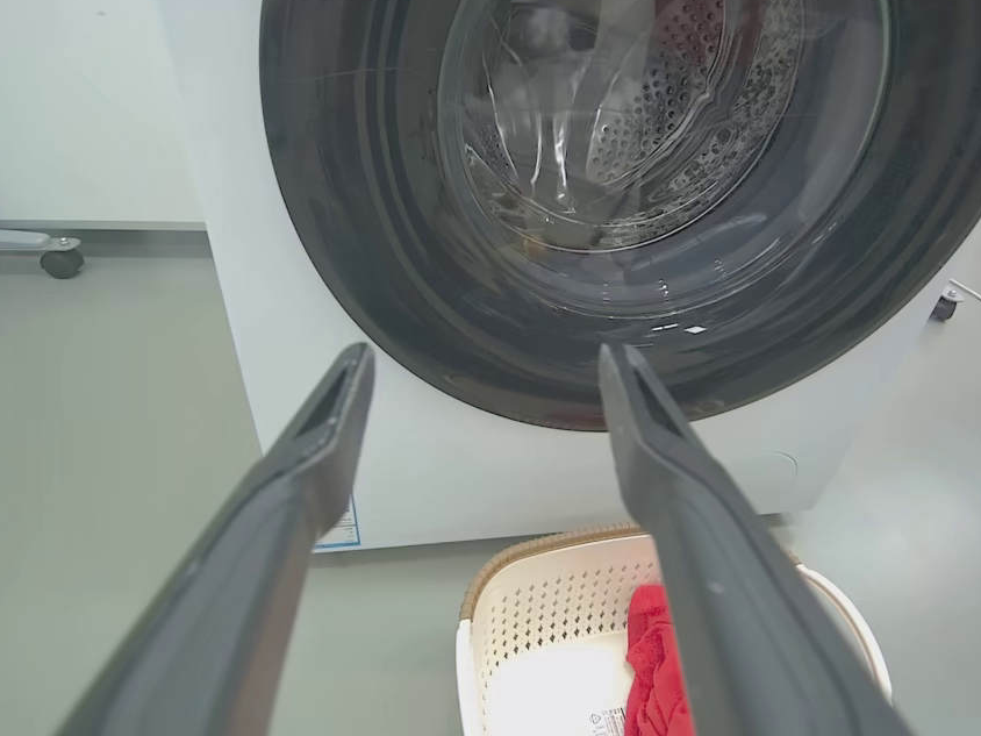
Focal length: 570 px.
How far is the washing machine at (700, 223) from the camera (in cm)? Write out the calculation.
True span ≈ 55.9 cm
Endpoints: (208, 223), (974, 223)
Span in the image = 974 - 208 = 766 px
Depth = focal length * true span / span in the image = 570 * 55.9 / 766 = 41.6 cm
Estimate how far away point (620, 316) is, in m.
0.465
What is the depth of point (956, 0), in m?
0.330
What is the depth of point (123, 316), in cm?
87.0
